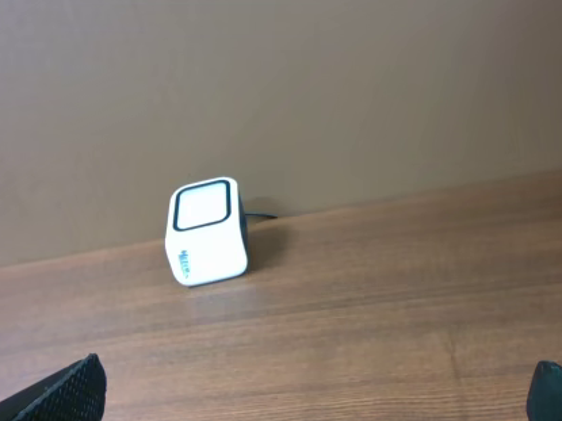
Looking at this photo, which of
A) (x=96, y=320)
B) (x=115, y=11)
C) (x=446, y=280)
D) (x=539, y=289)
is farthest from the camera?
(x=115, y=11)

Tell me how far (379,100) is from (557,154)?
255 millimetres

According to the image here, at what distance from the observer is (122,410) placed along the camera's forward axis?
1.207 ft

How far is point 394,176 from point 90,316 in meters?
0.425

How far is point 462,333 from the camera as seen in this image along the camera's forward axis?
1.132 ft

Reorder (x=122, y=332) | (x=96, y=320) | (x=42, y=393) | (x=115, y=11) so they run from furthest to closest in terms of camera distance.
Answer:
1. (x=115, y=11)
2. (x=96, y=320)
3. (x=122, y=332)
4. (x=42, y=393)

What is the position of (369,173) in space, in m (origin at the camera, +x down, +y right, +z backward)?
(-0.051, 0.124, -0.609)

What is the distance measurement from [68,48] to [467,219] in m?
0.545

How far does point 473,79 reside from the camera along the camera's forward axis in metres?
0.540

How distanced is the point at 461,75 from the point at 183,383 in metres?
0.474

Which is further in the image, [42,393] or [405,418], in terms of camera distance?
[405,418]

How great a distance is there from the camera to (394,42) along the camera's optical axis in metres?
0.534

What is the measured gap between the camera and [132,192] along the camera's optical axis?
0.663 meters

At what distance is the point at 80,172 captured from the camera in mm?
659

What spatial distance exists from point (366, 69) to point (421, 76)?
71mm

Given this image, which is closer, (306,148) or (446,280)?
(446,280)

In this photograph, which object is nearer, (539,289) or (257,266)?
(539,289)

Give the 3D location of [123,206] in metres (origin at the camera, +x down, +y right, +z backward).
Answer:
(-0.006, -0.231, -0.675)

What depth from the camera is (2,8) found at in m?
0.574

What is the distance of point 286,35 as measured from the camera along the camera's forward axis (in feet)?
1.795

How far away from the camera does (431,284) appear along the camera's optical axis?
414 mm

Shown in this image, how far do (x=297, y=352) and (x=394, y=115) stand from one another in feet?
1.126

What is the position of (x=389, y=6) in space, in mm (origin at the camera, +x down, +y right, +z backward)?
(-243, 130, -518)
